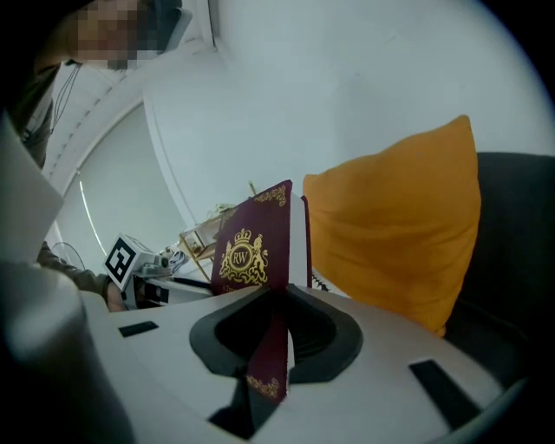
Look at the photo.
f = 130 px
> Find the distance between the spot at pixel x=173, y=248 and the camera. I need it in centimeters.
112.5 cm
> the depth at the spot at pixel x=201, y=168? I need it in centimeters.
100.3 cm
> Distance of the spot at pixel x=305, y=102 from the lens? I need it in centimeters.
69.5 cm
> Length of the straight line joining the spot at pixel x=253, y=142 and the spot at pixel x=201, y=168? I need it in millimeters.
511 mm
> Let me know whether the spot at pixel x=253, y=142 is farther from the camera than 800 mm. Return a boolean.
True
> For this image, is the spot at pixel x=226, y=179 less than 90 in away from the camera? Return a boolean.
True
